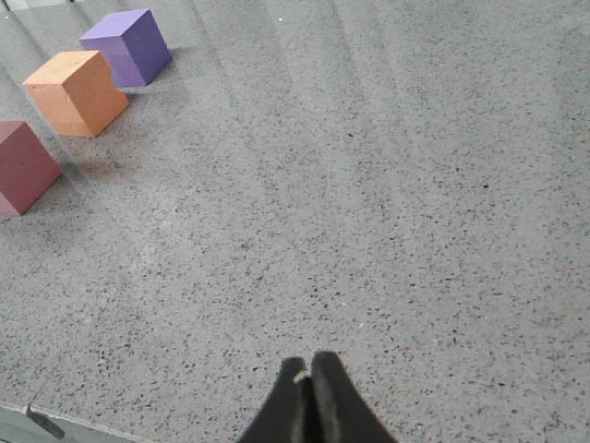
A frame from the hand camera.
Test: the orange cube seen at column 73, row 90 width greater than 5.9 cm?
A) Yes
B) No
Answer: A
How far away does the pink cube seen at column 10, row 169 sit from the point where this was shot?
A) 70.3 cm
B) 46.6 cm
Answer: B
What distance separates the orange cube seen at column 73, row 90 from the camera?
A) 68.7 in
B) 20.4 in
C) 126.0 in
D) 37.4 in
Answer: B
